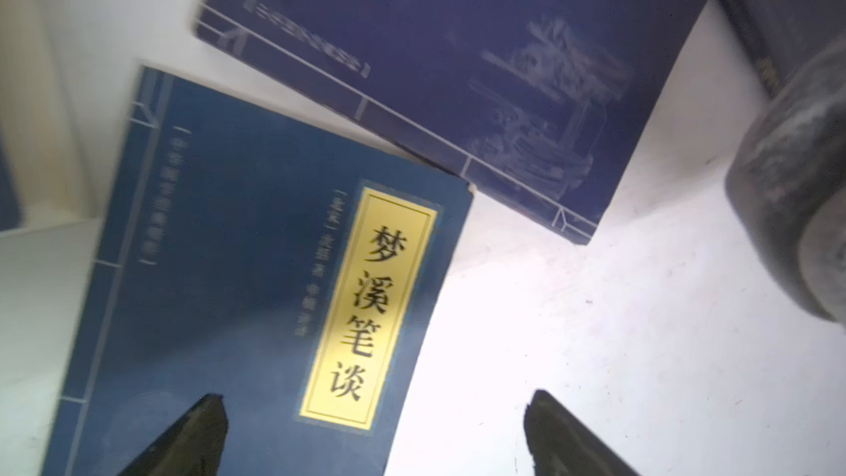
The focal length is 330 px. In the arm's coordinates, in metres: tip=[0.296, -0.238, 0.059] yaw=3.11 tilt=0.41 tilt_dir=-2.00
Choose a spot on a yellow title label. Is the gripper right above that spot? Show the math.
Yellow title label: at (393, 223)
Spot straight below the gripper: (360, 338)
Error right in the image: about 0.015 m
Error up in the image: about 0.046 m
Image right, in the arm's axes = (cos(yaw), sin(yaw)) = (cos(3.11), sin(3.11)) = (-1.000, 0.032)
Image up, in the arm's axes = (-sin(yaw), cos(yaw)) = (-0.032, -1.000)
Move = error right * image right + error up * image up = 0.015 * (-1.000, 0.032) + 0.046 * (-0.032, -1.000) = (-0.016, -0.046) m
Goal = tip + move = (0.296, -0.238) + (-0.016, -0.046) = (0.280, -0.284) m
Length of the move = sqrt((-0.016)^2 + (-0.046)^2) = 0.049 m
Lined up (within 0.02 m)? 0.049 >= 0.02, so no
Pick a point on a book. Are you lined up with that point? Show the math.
Book: at (278, 242)
Spot straight below the gripper: (360, 338)
Error right in the image: about -0.032 m
Error up in the image: about 0.040 m
Image right, in the arm's axes = (cos(yaw), sin(yaw)) = (cos(3.11), sin(3.11)) = (-1.000, 0.032)
Image up, in the arm's axes = (-sin(yaw), cos(yaw)) = (-0.032, -1.000)
Move = error right * image right + error up * image up = -0.032 * (-1.000, 0.032) + 0.040 * (-0.032, -1.000) = (0.031, -0.041) m
Goal = tip + move = (0.296, -0.238) + (0.031, -0.041) = (0.327, -0.279) m
Length of the move = sqrt(0.031^2 + (-0.041)^2) = 0.051 m
Lined up (within 0.02 m)? 0.051 >= 0.02, so no
